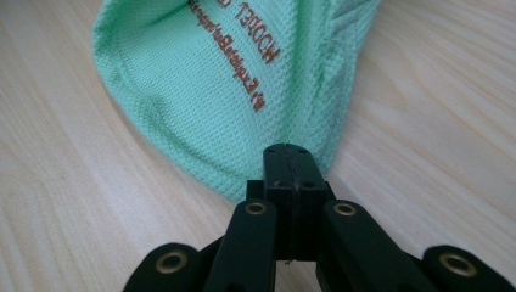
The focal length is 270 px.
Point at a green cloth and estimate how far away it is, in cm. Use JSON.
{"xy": [226, 71], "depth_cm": 12.4}
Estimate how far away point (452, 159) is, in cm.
11.3
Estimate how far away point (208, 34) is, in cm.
14.1
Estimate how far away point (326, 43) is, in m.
0.114
